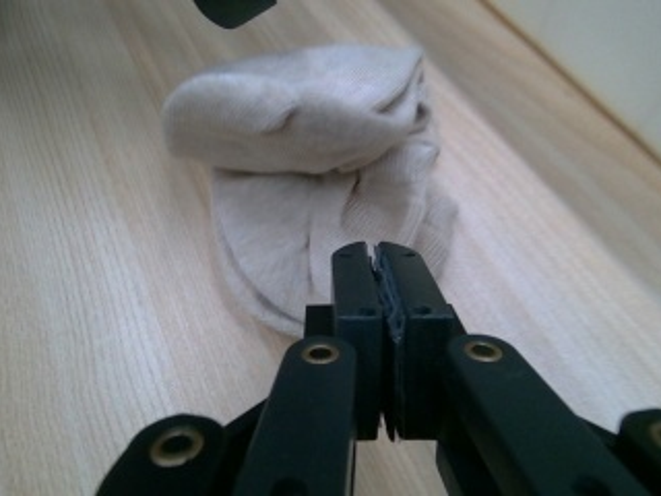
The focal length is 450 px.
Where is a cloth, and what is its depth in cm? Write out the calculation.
Position in the image: (333, 197)
Opposite edges: (213, 210), (435, 159)
Size in pixels = √((435 − 213)² + (210 − 159)²) = 228 px
Physical size ≈ 7.6 cm
Distance = focal length × physical size ÷ size in pixels = 450 × 7.6 ÷ 228 = 15.0 cm
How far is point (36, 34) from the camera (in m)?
0.212
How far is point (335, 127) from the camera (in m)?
0.121
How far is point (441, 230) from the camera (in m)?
0.151
